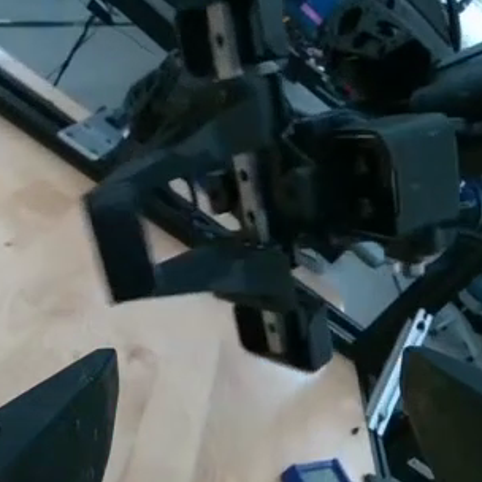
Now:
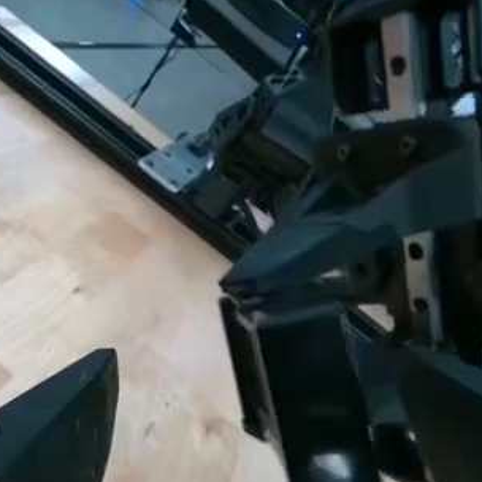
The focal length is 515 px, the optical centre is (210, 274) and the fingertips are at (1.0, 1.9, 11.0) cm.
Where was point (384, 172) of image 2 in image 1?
[205, 116]
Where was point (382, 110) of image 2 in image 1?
[215, 73]
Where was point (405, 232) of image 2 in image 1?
[223, 159]
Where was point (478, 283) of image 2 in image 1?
[281, 194]
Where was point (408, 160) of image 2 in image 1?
[221, 107]
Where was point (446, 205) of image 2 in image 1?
[243, 137]
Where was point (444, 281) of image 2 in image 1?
[265, 197]
